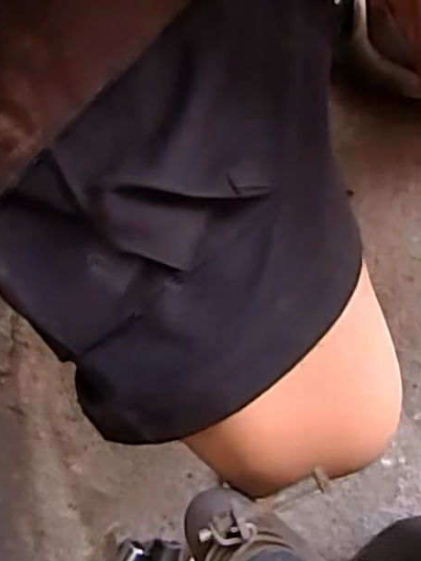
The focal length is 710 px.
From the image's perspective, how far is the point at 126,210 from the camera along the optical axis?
0.284 metres

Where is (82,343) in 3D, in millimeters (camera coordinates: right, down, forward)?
(-55, 27, 304)

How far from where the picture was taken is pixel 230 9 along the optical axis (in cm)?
31.8

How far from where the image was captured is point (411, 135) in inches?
24.28

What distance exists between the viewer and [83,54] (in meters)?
0.292

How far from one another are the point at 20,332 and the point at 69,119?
333 mm

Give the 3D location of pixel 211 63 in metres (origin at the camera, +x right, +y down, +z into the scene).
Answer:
(0.000, -0.094, 0.305)

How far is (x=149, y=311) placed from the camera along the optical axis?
301 millimetres

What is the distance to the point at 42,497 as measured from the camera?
578 mm

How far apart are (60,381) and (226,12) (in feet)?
1.168

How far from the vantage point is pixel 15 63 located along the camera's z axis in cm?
29.4

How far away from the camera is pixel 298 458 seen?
305mm

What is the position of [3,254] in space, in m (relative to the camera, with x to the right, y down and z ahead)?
(-0.091, -0.012, 0.306)

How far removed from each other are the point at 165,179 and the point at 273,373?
0.303ft

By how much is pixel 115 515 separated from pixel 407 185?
1.217 ft

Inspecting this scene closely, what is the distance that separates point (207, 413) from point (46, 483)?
0.336 meters

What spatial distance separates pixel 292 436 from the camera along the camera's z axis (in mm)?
306

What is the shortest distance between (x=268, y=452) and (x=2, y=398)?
0.339 meters
